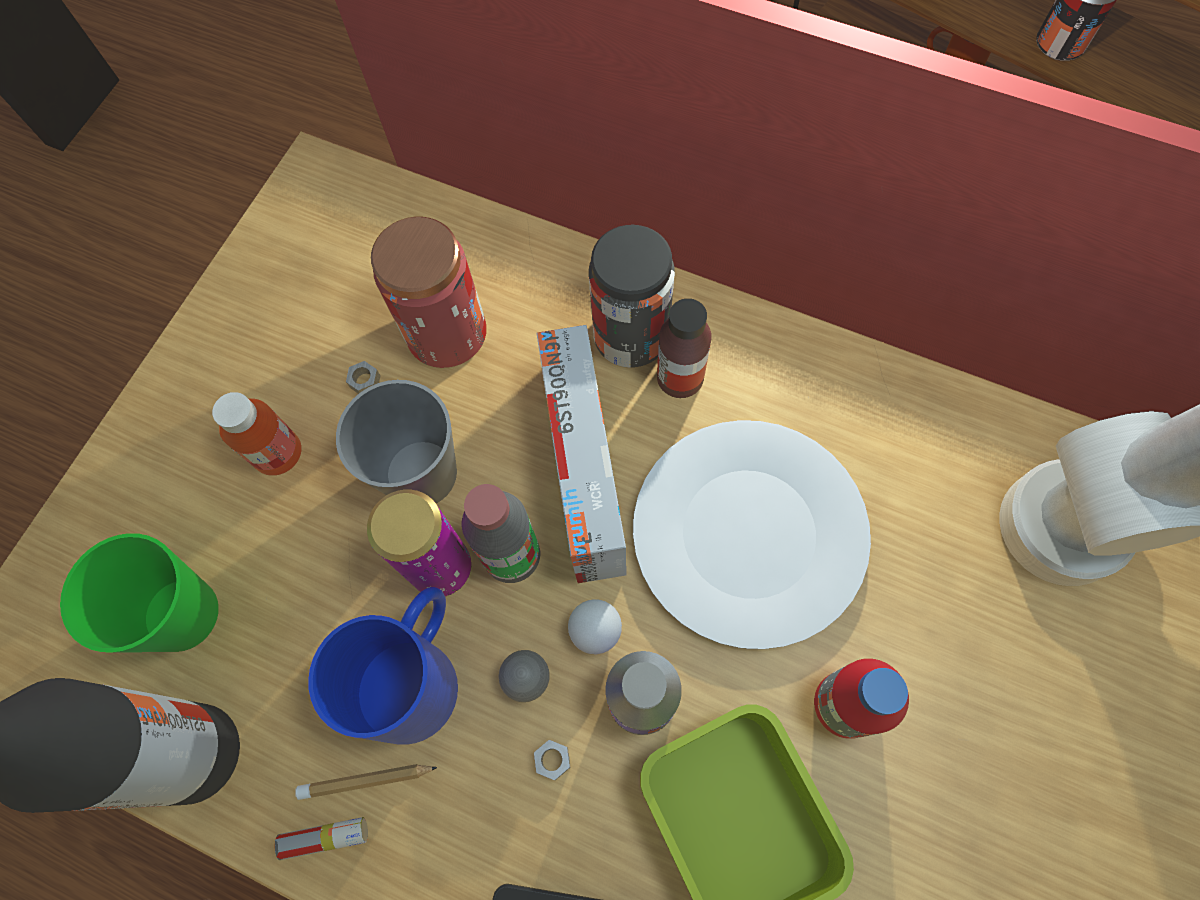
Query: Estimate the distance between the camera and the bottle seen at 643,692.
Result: 59.3 centimeters
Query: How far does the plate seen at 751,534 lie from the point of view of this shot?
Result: 74.0 centimeters
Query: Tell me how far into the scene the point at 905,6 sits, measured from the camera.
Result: 137.1 centimeters
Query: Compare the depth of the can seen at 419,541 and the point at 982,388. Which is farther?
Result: the point at 982,388
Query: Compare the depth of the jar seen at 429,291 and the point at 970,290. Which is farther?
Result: the point at 970,290
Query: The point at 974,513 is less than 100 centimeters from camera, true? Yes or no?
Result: yes
